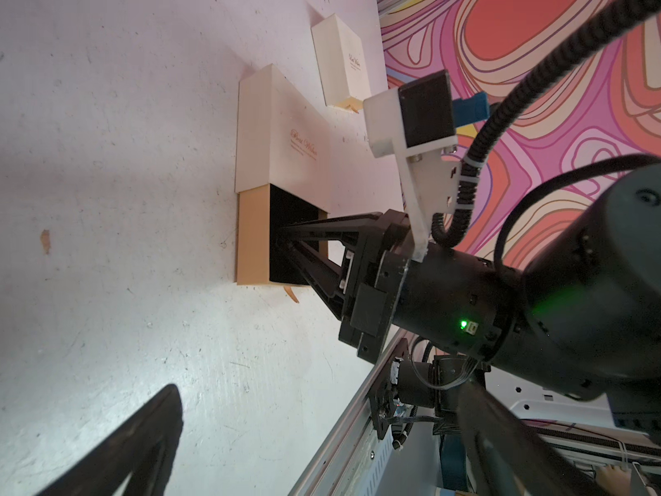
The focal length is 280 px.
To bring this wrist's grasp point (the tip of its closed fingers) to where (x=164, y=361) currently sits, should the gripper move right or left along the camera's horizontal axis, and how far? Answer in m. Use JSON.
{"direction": "left", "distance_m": 0.089}

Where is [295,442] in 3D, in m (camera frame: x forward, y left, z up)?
(0.248, 0.032, -0.162)

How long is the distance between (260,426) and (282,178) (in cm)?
17.9

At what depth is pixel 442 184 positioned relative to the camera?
161 millimetres

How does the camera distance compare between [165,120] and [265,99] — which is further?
[265,99]

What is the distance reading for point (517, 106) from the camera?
0.122 m

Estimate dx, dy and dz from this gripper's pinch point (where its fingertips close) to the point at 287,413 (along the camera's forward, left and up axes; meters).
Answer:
(0.146, 0.033, -0.085)

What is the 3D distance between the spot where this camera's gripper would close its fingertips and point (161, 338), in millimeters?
107

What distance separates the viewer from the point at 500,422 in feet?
0.253

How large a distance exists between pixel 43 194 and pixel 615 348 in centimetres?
23.6

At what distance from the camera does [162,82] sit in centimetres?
16.6

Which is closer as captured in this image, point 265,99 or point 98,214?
point 98,214

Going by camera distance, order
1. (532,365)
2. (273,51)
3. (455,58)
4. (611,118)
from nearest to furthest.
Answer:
(532,365)
(273,51)
(611,118)
(455,58)

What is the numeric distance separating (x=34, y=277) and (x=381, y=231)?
167 mm

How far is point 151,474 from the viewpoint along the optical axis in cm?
8.0

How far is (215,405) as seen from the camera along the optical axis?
0.180m

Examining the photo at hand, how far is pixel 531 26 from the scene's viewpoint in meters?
0.583

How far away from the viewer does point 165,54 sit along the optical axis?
0.169 m

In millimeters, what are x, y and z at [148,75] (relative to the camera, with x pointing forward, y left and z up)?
(159, 108, 96)

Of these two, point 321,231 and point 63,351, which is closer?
point 63,351

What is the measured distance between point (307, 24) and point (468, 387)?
39.9 centimetres

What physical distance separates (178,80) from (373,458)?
1.436 ft

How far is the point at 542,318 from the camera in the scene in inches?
5.29

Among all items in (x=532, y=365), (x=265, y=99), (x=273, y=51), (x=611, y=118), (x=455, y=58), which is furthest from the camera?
(x=455, y=58)

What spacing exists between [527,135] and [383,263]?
0.642m

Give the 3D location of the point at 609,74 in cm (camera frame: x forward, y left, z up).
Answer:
(54.0, -51.9, 30.3)

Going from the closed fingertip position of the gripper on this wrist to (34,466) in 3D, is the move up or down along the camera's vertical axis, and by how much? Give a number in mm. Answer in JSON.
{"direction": "down", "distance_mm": 32}
